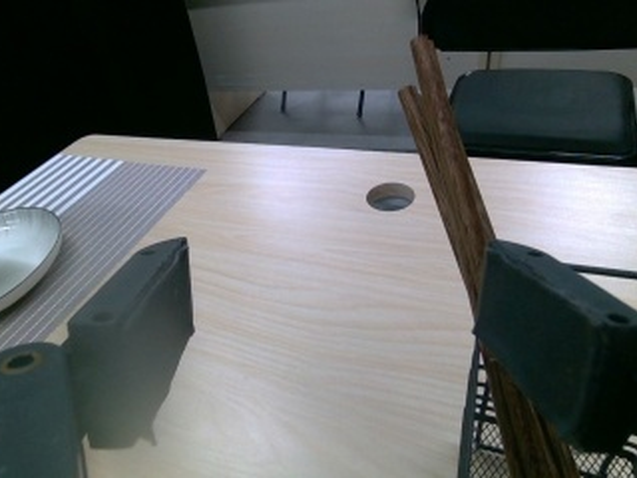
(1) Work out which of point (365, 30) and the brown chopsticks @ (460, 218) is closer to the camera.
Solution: The brown chopsticks @ (460, 218).
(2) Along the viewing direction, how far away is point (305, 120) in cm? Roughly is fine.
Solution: 208 centimetres.
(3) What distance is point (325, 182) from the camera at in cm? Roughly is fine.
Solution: 49 centimetres.
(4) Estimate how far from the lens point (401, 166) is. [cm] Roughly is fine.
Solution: 49 centimetres.
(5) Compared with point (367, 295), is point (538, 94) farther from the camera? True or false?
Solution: True.
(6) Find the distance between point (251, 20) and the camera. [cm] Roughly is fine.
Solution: 162 centimetres.
